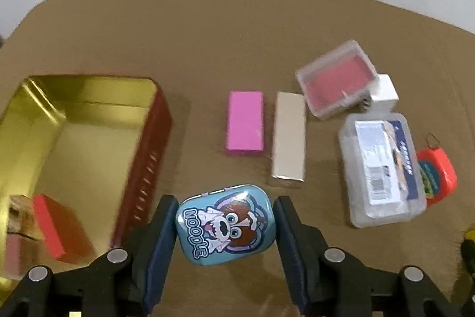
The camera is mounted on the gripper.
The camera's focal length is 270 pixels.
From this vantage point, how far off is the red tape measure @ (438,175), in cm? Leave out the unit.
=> 15.9
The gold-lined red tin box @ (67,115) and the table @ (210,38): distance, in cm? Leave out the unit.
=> 18.9
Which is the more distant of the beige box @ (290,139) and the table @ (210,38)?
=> table
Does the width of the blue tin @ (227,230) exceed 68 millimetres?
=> nope
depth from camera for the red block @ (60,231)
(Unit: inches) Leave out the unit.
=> 7.4
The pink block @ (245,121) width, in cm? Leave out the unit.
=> 3.2
